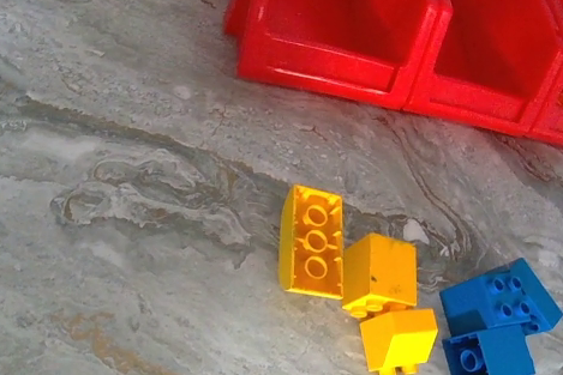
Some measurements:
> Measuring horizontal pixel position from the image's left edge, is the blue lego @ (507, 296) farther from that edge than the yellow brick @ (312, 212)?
Yes
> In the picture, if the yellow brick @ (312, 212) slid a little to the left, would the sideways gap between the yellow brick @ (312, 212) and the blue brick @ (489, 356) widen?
Yes
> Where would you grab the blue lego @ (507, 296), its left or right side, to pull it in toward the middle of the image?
Left
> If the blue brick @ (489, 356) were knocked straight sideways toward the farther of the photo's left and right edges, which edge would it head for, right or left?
Left
